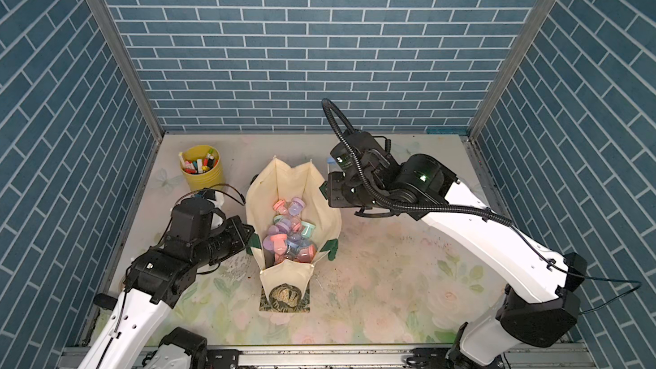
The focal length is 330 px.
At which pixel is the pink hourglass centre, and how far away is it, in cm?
(279, 205), 97.2 cm
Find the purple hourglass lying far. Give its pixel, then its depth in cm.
(295, 205), 95.2 cm
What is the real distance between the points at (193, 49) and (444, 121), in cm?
92.0
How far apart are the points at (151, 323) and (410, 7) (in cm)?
94.6
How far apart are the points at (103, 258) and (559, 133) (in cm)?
128.1
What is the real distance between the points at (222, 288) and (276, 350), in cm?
20.9
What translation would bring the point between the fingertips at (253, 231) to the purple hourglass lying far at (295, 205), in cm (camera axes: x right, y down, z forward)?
8.8, -3.2, 21.0
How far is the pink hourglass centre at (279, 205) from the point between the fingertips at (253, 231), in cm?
23.6
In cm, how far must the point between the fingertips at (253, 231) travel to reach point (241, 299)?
23.2
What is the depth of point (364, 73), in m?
1.07
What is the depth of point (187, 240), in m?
0.53
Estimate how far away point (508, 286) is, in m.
0.45
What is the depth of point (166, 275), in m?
0.49
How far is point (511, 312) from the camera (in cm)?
47.8
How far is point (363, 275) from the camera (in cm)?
89.4
